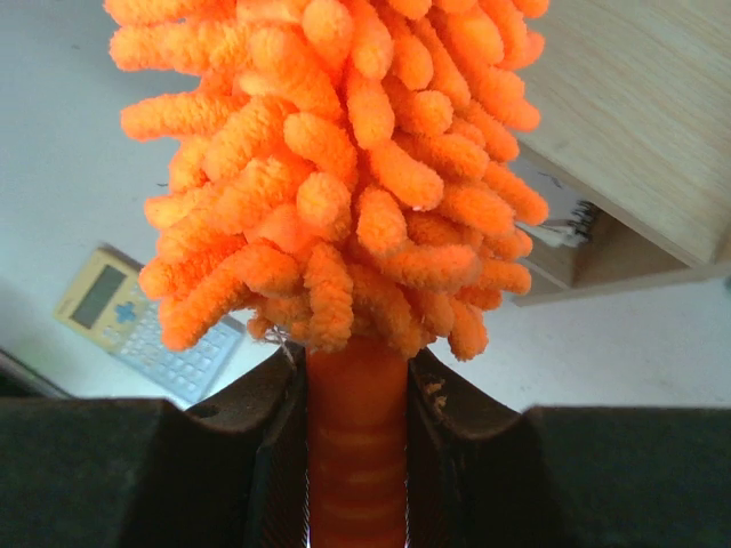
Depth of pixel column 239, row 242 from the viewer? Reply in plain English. Measured from the camera, pixel column 239, row 242 is 8.7 centimetres away.
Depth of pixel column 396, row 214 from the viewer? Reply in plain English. Measured from the camera, pixel column 396, row 214 is 8.3 centimetres away.
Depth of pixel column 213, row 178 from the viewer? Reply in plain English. Measured from the camera, pixel column 213, row 178 is 8.1 centimetres away.
